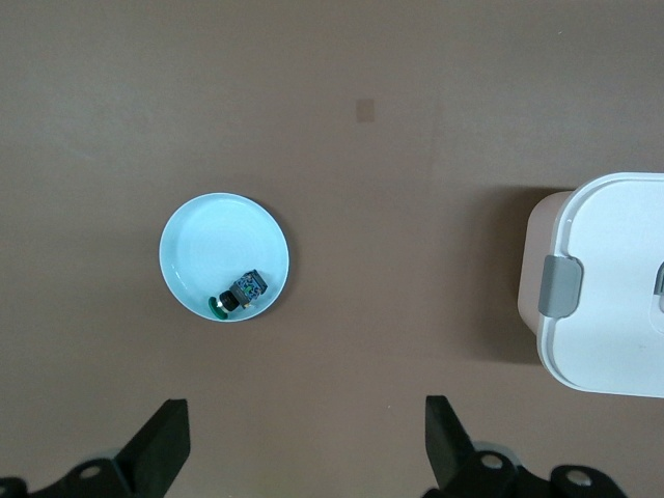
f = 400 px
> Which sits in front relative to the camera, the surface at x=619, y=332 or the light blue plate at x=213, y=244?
the surface at x=619, y=332
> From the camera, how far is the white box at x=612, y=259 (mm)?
about 401 mm
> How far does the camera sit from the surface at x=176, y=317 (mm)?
about 602 mm
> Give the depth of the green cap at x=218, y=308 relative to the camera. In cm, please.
about 56.5 cm
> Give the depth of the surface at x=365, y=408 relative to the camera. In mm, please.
about 612 mm
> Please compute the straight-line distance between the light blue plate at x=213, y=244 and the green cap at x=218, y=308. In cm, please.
about 9.2 cm
